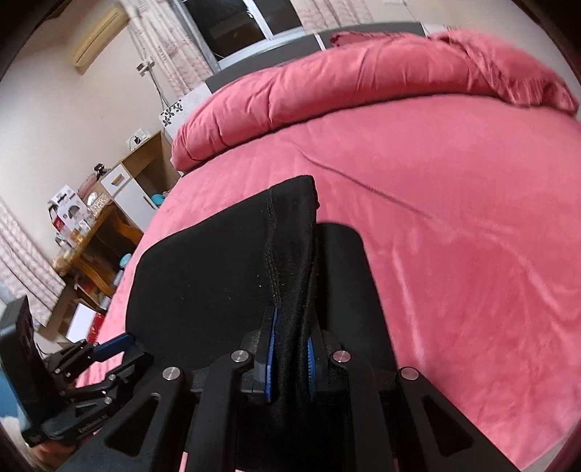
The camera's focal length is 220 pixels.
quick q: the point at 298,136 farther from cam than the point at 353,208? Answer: Yes.
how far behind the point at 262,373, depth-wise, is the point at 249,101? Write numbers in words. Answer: Eighteen inches.
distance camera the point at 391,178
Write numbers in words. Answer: Ten inches.
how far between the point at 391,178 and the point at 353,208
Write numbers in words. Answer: Three inches.
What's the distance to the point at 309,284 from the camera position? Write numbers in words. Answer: Five inches.
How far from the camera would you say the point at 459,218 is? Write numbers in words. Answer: Seven inches.
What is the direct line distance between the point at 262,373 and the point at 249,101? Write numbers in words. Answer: Twenty-seven inches.
